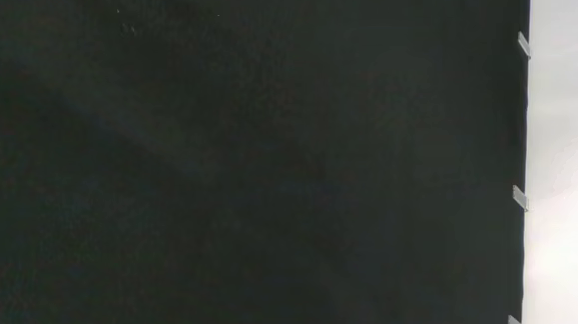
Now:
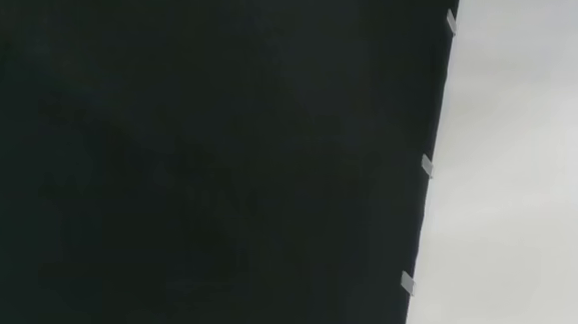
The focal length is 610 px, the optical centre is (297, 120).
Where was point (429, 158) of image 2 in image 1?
[521, 189]
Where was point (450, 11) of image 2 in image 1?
[521, 34]
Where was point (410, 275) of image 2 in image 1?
[518, 320]
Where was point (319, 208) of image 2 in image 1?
[403, 250]
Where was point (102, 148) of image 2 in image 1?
[162, 198]
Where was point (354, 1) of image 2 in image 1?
[413, 31]
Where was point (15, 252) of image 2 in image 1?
[80, 312]
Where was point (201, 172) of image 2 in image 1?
[270, 217]
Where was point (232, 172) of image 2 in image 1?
[303, 215]
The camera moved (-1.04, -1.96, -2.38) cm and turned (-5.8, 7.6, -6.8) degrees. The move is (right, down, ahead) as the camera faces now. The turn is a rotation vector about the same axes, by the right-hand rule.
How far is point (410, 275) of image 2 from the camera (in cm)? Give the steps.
Match in image 1: (518, 320)
Lens distortion: small
Without the rotation = (518, 320) rotated by (5.8, -7.6, 6.8) degrees = (406, 266)
Shift in y = 266 - 275 = -9 px, too small to triangulate
Estimated depth ~ 79.7 cm
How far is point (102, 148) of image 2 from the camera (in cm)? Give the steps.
Match in image 1: (162, 198)
Lens distortion: small
Without the rotation = (162, 198) rotated by (5.8, -7.6, 6.8) degrees = (70, 116)
Shift in x = 70 - 102 = -32 px
Pixels from centre = 70 - 297 = -227 px
Depth = (focal length * move right - pixels from centre * move ahead) / shift = (610 * (-1.04) - (-227) * (-2.38)) / (-32) = (-634.4 - 540.26) / (-32) = -1174.66 / (-32) = 36.7 cm
